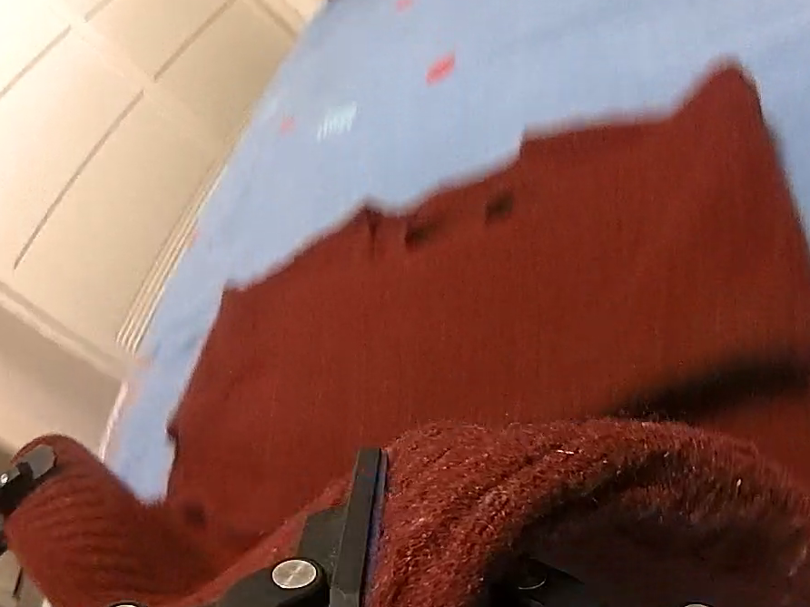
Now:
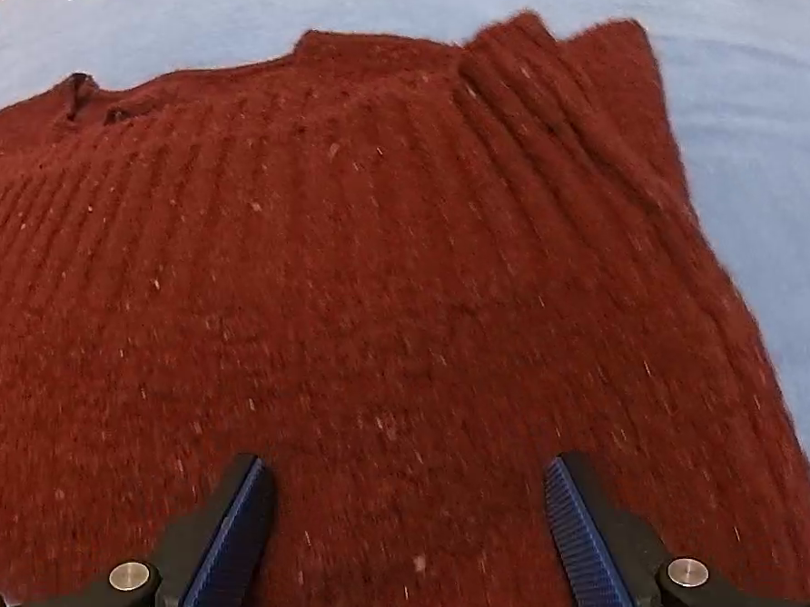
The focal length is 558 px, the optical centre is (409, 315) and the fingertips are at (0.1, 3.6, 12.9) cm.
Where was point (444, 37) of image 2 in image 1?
[618, 102]
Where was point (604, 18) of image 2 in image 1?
[716, 61]
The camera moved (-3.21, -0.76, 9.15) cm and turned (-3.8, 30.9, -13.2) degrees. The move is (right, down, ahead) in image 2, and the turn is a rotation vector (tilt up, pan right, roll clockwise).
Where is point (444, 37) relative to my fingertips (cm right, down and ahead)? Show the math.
Same point in image 1: (618, 102)
Lens distortion: too large to triangulate
Depth ≈ 24.3 cm
Right of the camera ≈ 1.7 cm
Down from the camera ≈ -13.3 cm
From the fingertips = (right, down, depth) - fingertips = (1.7, -13.3, 24.3) - (0.1, 3.6, 12.9) = (1.6, -16.9, 11.4) cm
Would the fingertips close on that exact spot? no
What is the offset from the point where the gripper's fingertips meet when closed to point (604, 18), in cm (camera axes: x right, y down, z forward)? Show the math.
Same point in image 1: (716, 61)
Lens distortion: too large to triangulate
Depth ≈ 24.9 cm
Right of the camera ≈ 10.2 cm
Down from the camera ≈ -15.6 cm
From the fingertips = (right, down, depth) - fingertips = (10.2, -15.6, 24.9) - (0.1, 3.6, 12.9) = (10.1, -19.2, 12.0) cm
Would the fingertips close on that exact spot? no
